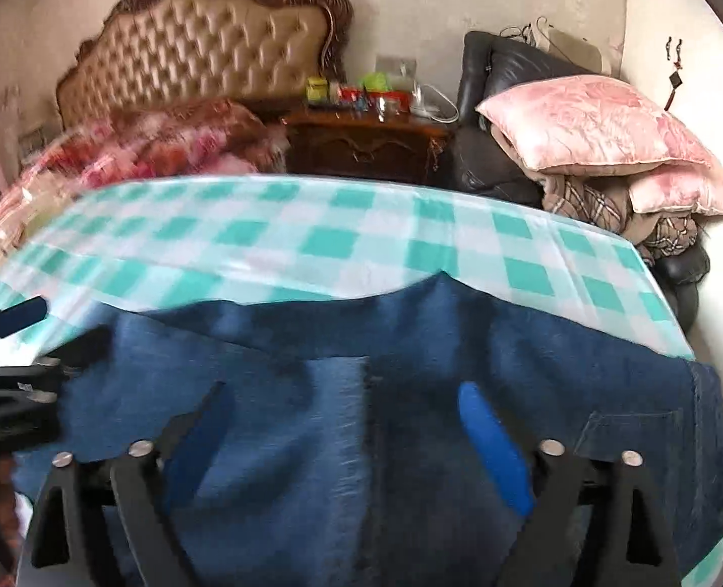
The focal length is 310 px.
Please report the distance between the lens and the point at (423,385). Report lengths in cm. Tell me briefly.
The depth of the point at (423,385) is 20 cm.

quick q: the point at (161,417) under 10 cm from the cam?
Nope

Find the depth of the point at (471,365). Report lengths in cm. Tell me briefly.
The point at (471,365) lies at roughly 20 cm from the camera.

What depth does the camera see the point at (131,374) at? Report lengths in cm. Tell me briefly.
The point at (131,374) has a depth from the camera of 20 cm.

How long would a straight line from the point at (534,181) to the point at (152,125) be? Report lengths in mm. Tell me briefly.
The real-world distance between the point at (534,181) and the point at (152,125) is approximately 1391 mm.

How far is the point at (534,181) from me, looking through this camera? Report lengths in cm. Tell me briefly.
The point at (534,181) sits 58 cm from the camera.

